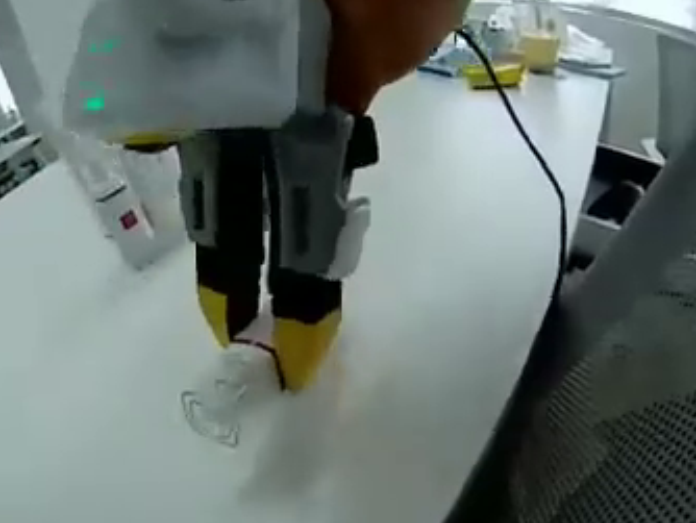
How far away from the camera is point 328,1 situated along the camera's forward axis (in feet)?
0.467

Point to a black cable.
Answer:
[561,207]

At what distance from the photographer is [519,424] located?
0.214m

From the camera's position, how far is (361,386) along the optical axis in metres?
0.235

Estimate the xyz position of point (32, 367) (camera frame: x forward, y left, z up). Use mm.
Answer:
(288, 259, -76)

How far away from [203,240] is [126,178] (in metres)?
0.222

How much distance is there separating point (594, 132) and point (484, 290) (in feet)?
1.376

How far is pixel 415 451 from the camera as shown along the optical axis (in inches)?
7.77

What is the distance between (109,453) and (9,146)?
9.597ft

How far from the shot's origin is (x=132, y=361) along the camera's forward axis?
27.7 cm

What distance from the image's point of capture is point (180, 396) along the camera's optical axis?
244mm

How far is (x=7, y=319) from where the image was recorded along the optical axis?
1.180 feet

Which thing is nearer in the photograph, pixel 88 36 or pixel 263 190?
pixel 88 36

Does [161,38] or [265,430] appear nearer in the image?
[161,38]

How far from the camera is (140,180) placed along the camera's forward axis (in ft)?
1.271

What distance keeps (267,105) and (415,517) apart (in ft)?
0.565

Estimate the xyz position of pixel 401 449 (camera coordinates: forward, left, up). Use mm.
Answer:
(199, -28, -89)
